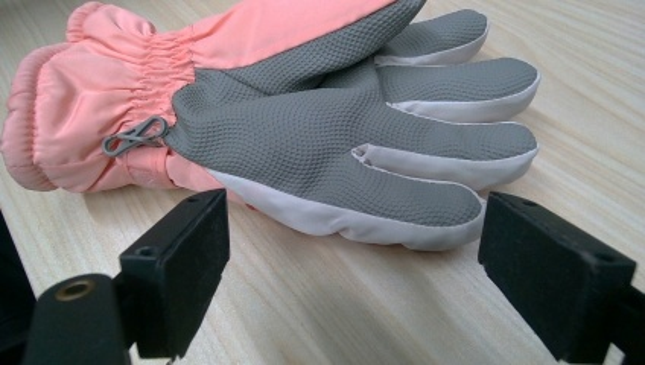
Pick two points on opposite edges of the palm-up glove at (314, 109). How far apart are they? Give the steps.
Physical size ~ 20.1 cm
Edges: (21, 66), (534, 142)
Size in the image = sqrt((534 - 21)**2 + (142 - 66)**2) = 519 px
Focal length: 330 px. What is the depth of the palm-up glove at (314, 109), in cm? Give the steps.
Depth = focal length * physical size / size in the image = 330 * 20.1 / 519 = 12.8 cm
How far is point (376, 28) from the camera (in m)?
0.13
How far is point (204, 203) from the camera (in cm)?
8.5
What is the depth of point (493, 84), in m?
0.14
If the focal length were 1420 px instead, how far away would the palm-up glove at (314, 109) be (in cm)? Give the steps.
Depth = focal length * physical size / size in the image = 1420 * 20.1 / 519 = 55.0 cm
